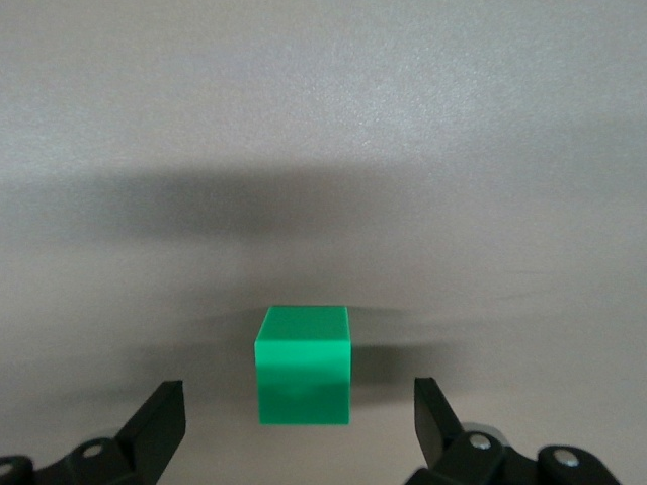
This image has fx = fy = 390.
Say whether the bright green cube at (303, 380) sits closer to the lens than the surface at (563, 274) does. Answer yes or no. yes
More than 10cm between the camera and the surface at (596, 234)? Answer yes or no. yes
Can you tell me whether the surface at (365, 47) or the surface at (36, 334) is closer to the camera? surface at (365, 47)
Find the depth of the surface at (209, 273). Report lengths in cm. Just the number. 17
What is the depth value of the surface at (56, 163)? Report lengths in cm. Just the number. 16
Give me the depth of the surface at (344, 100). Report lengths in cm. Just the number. 15
